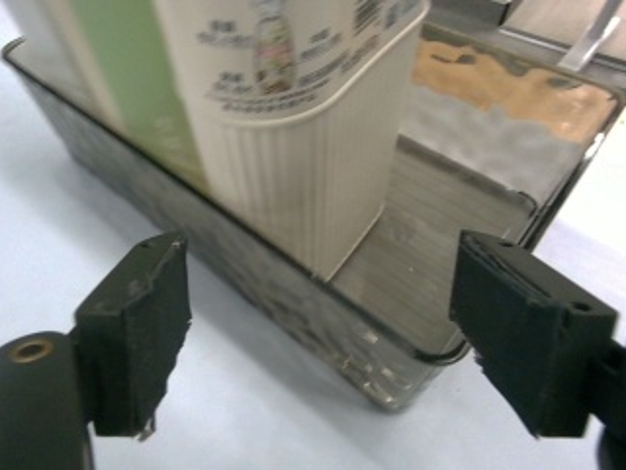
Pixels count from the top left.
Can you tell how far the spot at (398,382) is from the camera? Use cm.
The depth is 15.2 cm.
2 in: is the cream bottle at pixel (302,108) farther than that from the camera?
Yes.
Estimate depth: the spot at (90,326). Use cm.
Approximately 6.6 cm.
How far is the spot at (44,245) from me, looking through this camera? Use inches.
Estimated at 9.2 in.
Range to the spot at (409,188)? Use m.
It's about 0.255 m away.
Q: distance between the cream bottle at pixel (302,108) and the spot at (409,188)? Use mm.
I'd say 152 mm.
